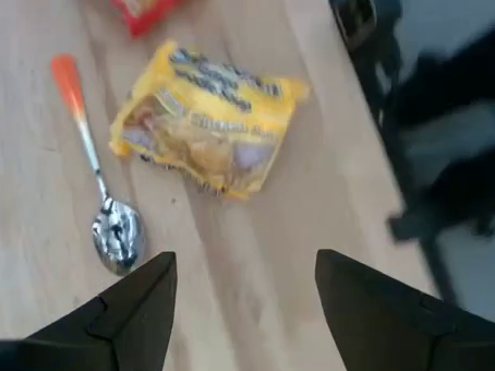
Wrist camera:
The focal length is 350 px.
Operator: Gust hitting the spoon seen at column 117, row 227 on its outward-facing side: would it move right or left in the photo? Format: JSON
Robot: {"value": "right"}
Operator: If the image were rotated 180 degrees, which side of the yellow packet seen at column 202, row 121 would the spoon seen at column 117, row 227 be on, right or left? Format: JSON
Robot: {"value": "right"}
